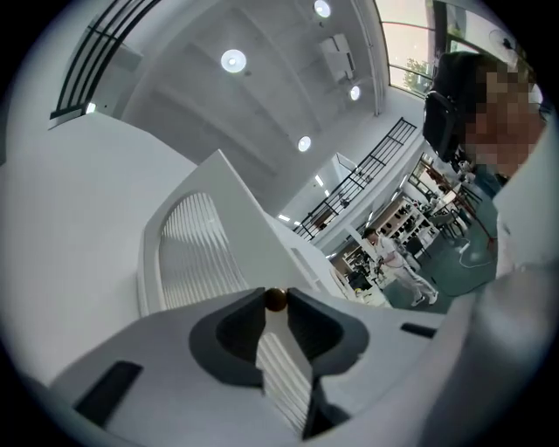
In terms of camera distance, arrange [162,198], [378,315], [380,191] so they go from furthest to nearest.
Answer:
[380,191] → [162,198] → [378,315]

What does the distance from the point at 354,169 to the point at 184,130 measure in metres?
6.065

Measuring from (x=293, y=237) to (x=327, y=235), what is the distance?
3.006m

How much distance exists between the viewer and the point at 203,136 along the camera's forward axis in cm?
316.7

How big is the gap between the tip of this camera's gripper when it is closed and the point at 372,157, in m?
6.287

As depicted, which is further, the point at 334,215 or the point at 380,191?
the point at 334,215

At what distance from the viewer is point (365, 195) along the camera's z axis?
409.1 cm

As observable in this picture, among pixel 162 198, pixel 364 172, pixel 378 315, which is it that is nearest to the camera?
pixel 378 315

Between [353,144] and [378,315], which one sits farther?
[353,144]

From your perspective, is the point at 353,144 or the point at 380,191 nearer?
the point at 380,191

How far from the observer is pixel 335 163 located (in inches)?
223.19

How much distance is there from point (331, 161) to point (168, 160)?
6.193m

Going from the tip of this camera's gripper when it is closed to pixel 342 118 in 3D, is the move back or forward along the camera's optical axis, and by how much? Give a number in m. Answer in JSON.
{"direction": "forward", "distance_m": 4.454}

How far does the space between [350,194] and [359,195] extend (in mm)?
610

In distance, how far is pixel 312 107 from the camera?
3882 millimetres

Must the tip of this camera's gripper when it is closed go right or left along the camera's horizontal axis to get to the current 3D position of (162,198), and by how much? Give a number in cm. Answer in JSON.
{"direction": "left", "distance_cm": 78.0}

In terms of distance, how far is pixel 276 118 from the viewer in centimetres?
380.3

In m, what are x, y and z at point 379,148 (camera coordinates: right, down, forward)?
(4.153, -3.134, 4.248)

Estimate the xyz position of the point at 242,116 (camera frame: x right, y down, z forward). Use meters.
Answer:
(-1.149, -3.352, 3.343)

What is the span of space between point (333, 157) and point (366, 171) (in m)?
1.805

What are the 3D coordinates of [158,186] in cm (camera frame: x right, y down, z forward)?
(-86.3, -27.1, 72.7)

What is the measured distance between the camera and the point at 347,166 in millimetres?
5181

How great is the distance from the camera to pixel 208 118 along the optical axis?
289.9 cm

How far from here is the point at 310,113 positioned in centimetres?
404.5

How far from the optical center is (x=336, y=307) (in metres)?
0.067

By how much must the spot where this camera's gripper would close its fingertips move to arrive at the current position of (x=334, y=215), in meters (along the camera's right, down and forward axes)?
(2.198, -0.414, 4.969)

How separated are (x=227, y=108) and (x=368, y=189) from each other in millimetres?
5202
